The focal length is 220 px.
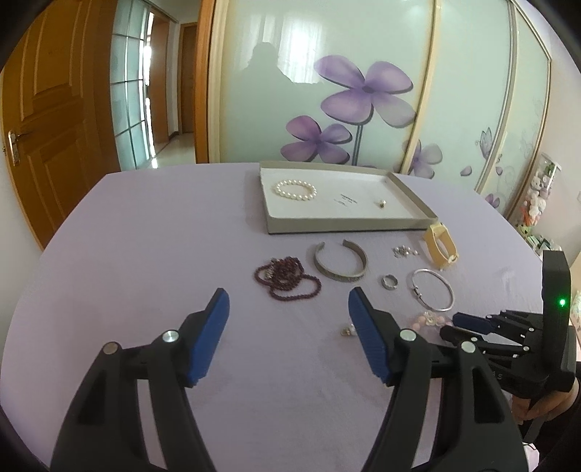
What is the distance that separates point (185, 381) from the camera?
0.188ft

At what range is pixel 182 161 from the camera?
7.679 feet

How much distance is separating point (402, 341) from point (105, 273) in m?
0.299

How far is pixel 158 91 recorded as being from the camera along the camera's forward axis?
2.320 meters

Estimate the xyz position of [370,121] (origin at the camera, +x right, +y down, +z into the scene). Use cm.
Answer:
(32.0, -45.4, 75.4)

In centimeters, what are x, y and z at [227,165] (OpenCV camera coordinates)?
(-13.4, -15.4, 44.7)

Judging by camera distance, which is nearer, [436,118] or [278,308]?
[278,308]

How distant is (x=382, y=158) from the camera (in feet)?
2.853

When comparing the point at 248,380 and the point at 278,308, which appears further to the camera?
the point at 278,308

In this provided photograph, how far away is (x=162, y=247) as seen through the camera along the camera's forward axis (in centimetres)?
24.9

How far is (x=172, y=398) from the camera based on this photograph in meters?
0.044

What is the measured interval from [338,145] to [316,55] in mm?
364

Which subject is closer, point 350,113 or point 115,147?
point 350,113

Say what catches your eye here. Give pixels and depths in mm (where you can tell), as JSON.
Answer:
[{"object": "grey tray", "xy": [345, 225], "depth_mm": 298}, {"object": "dark red bead string", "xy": [287, 278]}, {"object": "silver cuff", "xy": [340, 260], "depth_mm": 266}, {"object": "pearl bracelet", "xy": [295, 190]}]

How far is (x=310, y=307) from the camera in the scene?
21.2 cm

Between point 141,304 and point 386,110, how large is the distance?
3.135 feet

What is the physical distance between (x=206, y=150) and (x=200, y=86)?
9.26 inches

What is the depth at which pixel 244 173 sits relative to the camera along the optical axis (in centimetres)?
42.1
